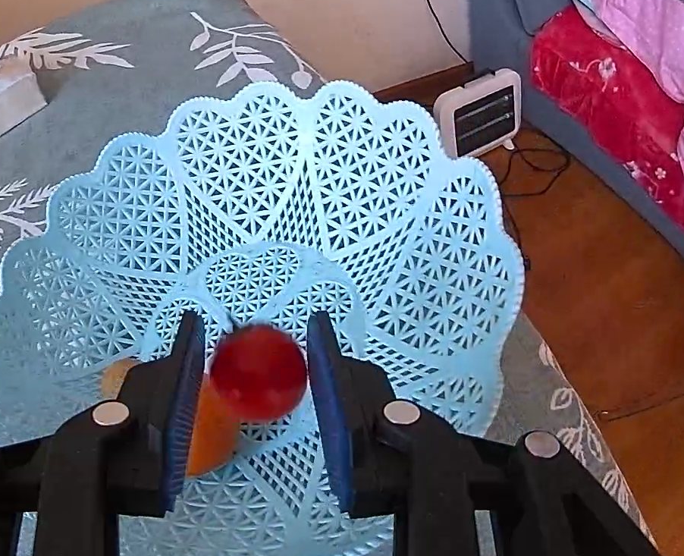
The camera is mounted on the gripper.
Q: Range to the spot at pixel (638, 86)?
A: around 927 millimeters
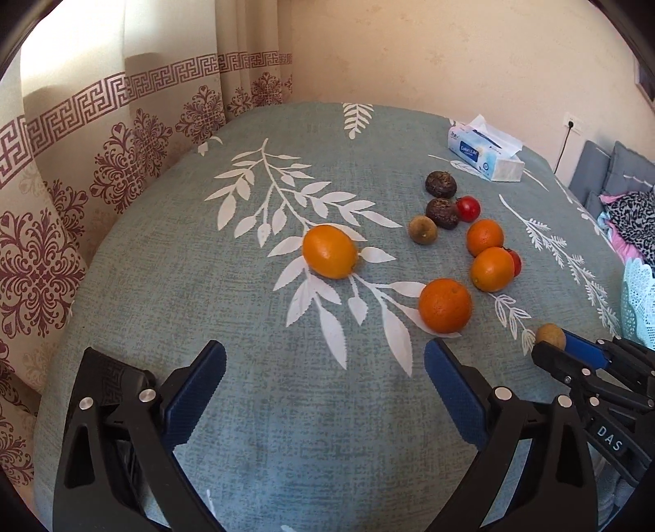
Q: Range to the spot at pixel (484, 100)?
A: around 796 millimeters
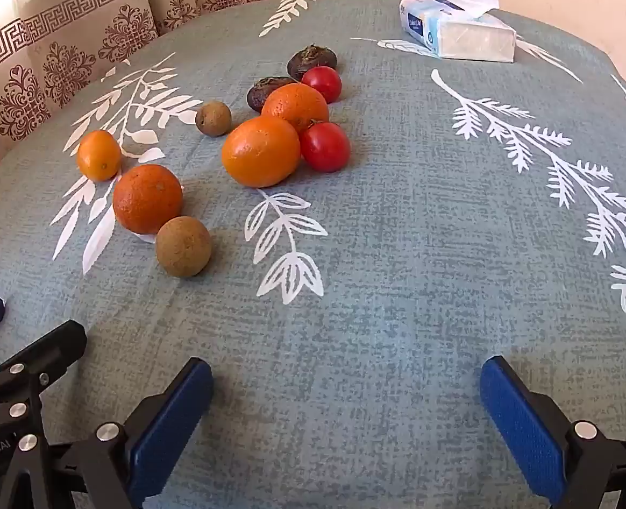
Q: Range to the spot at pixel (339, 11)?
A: around 380 millimeters
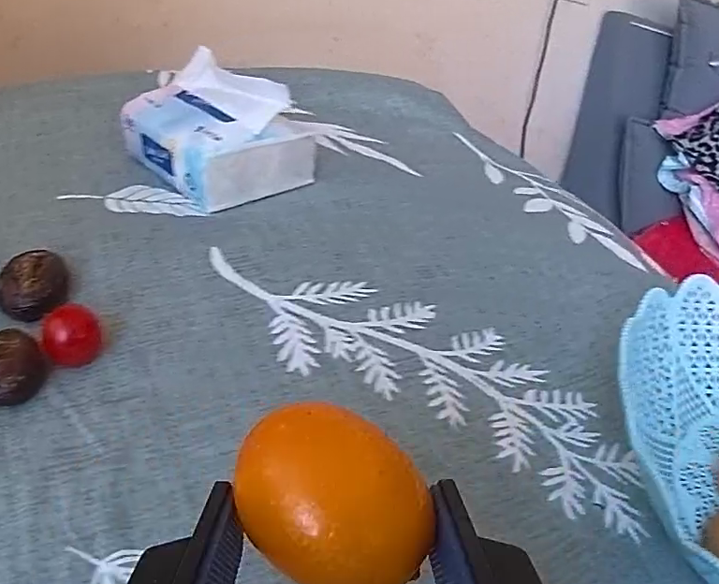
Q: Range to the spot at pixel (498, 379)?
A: around 285 millimeters
